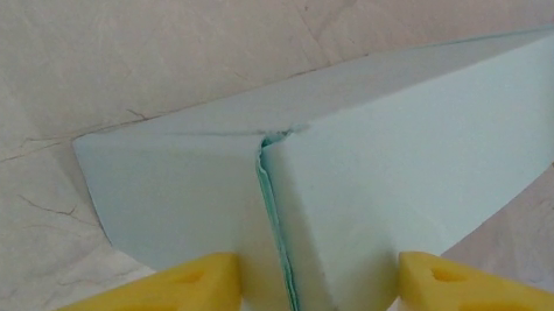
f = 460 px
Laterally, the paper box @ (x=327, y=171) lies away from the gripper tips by 0.2 cm to the right.
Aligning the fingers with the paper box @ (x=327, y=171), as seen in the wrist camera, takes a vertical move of 2.4 cm up.
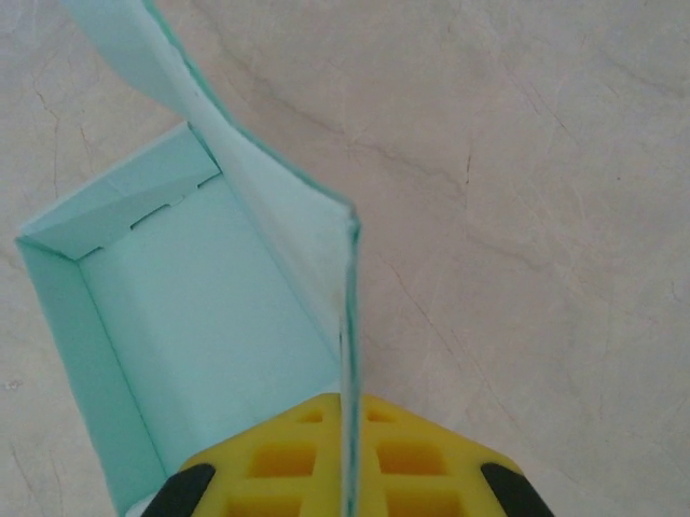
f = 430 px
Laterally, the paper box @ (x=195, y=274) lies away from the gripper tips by 8.1 cm to the left.
